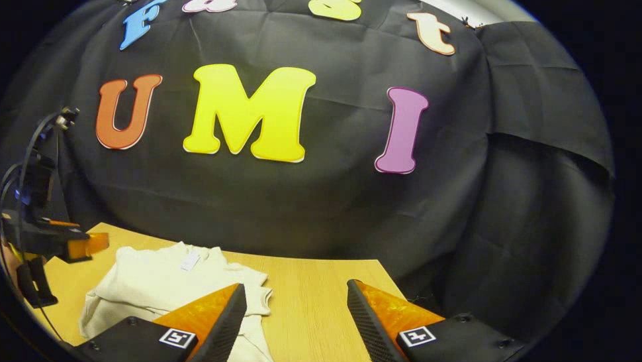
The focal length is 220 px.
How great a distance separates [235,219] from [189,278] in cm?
28.0

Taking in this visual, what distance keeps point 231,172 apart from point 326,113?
14.43 inches

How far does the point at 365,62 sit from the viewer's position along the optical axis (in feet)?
2.052

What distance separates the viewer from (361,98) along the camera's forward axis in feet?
2.114

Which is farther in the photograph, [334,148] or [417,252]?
[417,252]

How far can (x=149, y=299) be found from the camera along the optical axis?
29.5 centimetres

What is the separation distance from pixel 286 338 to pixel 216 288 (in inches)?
9.30

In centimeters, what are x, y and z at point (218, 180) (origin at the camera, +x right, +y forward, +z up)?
(-32.7, 61.9, 0.4)

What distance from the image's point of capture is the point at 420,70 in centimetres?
65.7

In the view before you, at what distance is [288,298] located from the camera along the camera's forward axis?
499mm

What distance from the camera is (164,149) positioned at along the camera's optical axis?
552mm

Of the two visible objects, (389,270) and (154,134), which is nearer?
(154,134)

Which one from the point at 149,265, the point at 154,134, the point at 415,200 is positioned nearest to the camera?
the point at 149,265

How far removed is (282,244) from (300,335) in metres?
0.391

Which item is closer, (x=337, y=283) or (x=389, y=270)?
(x=337, y=283)

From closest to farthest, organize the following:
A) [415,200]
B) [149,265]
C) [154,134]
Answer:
[149,265], [154,134], [415,200]

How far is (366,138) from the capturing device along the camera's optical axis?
2.194 ft

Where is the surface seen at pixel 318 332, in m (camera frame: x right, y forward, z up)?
(0.006, 0.379, -0.402)

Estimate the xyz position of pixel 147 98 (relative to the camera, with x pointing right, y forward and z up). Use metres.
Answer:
(-0.587, 0.494, 0.342)

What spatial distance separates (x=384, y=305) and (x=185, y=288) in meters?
0.534

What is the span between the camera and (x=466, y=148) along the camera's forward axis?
2.441 feet

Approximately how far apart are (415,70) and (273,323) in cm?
102.4

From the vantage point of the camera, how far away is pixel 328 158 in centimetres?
66.5
